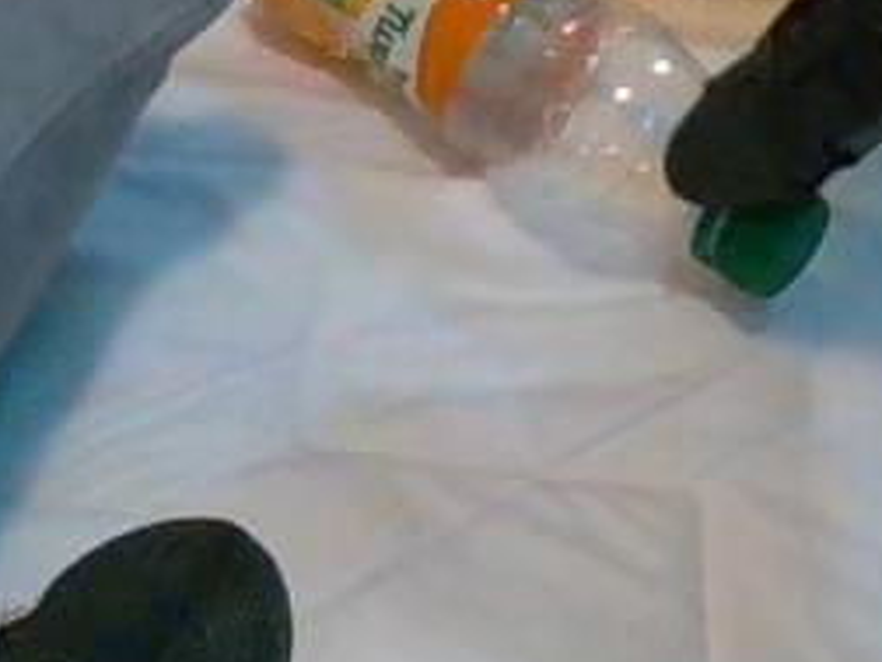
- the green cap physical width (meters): 0.028
